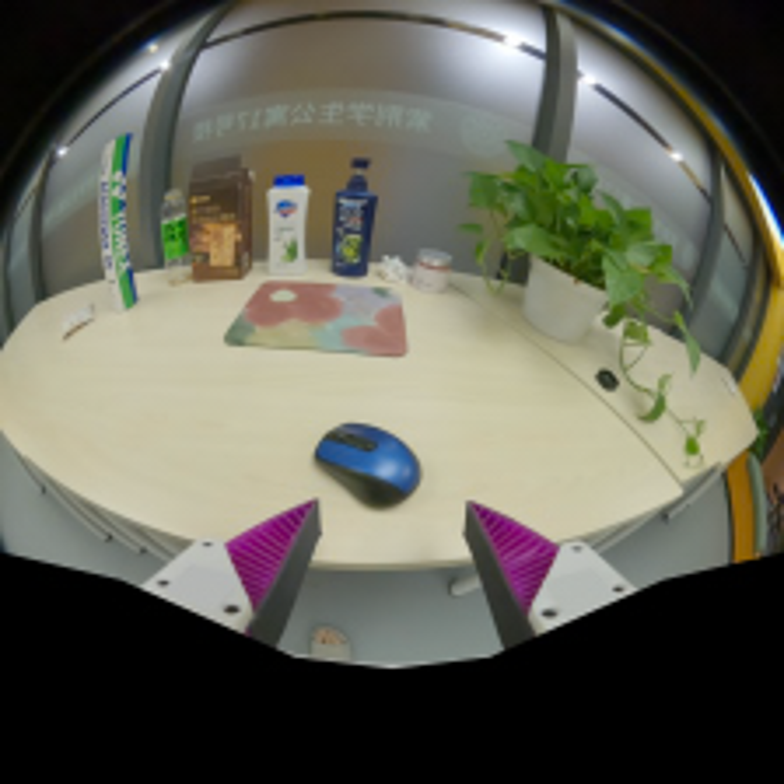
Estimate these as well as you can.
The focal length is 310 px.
Prompt: Which side border of the image, left or right, has less space between it and the leafy green plant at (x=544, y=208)?
Response: Right

Prompt: If a torch held at the camera lights two identical objects, which ends up lit more strongly, the white bottle at (x=288, y=201) or the mouse?
Response: The mouse

Prompt: If sunlight bounced off a mirror at the leafy green plant and landed on the blue bottle at (x=355, y=208), which way in the frame would the reflected light travel, right or left?
Response: Left

Prompt: Relative to the white bottle at (x=288, y=201), does the mouse belong to the foreground or the background of the shot?
Response: The foreground

